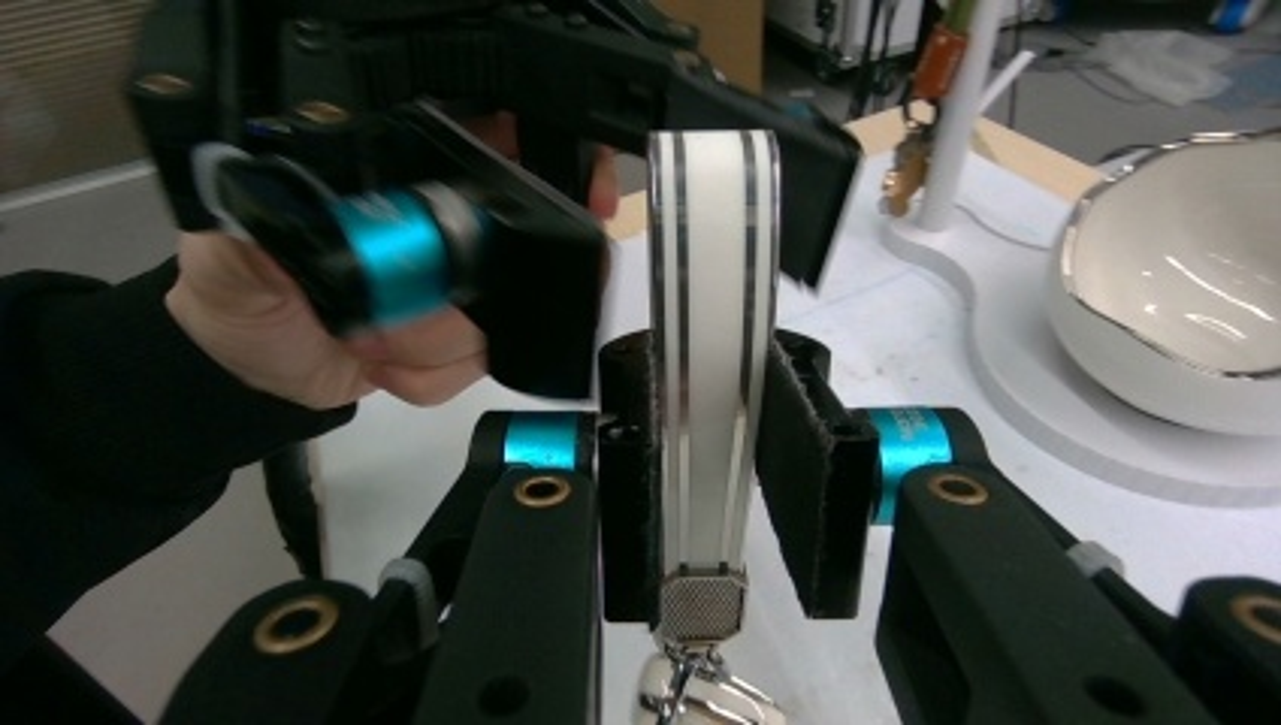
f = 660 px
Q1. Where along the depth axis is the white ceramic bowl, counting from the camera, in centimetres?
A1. 32.7 centimeters

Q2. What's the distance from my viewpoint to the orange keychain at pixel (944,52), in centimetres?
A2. 33.6 centimeters

